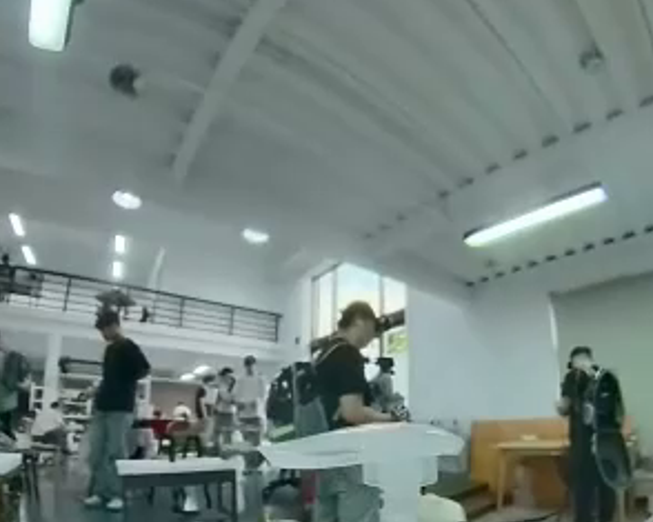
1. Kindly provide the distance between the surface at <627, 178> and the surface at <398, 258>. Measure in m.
2.35
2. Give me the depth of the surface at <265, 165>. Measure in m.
2.66
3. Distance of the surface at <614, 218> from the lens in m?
2.66
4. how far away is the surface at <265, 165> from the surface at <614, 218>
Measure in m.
3.19
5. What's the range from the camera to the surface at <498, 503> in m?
2.49
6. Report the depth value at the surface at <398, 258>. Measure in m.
3.73
